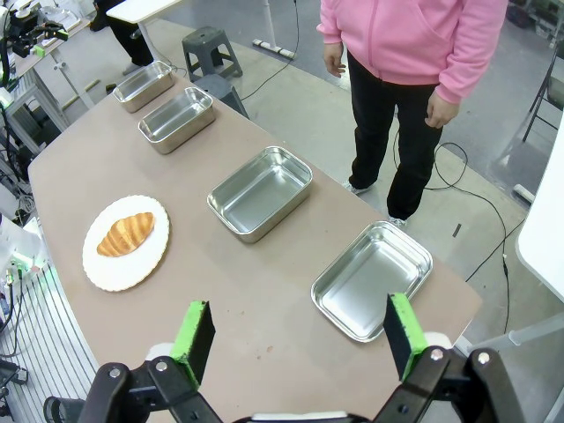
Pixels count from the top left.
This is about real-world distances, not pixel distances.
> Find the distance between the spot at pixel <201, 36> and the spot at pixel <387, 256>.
around 219.3 cm
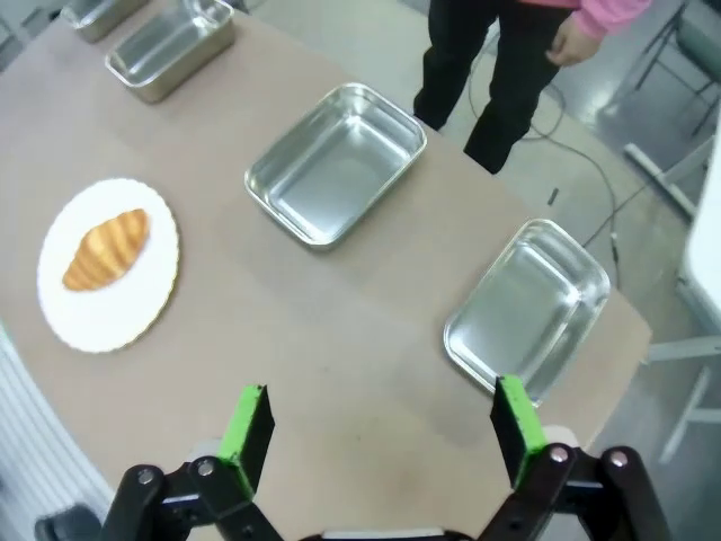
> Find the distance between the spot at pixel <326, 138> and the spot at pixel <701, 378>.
around 179.7 cm
